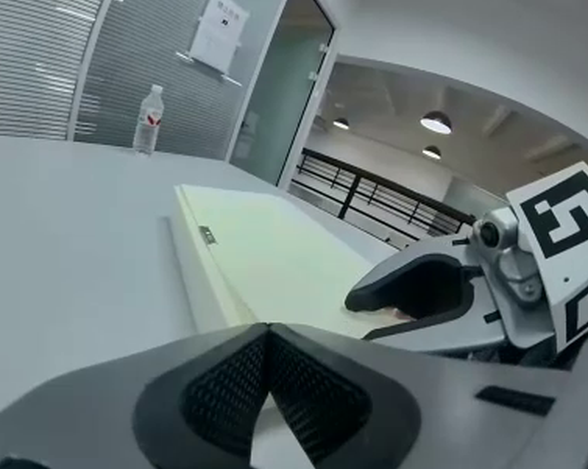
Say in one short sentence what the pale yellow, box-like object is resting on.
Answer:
The pale yellow object is resting on a white table.
From the camera's point of view, is the surface at <437, 309> more than 10 centimeters away? (yes/no)
Answer:
yes
The surface at <95, 44> or the surface at <456, 74>: which one is farther away from the camera?
Answer:
the surface at <456, 74>
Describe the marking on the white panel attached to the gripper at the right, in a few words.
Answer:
Black, blocky square marker pattern
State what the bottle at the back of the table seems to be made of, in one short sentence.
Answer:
It seems to be made of clear plastic.
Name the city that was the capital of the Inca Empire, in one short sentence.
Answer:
The capital of the Inca Empire was Cusco.
If I'm looking through this camera, how far away is the folder near <273, 254>? A rough figure will do.
Answer:
around 25 centimeters
Say the depth of the surface at <256, 35>. A rough figure will do.
Answer:
around 127 centimeters
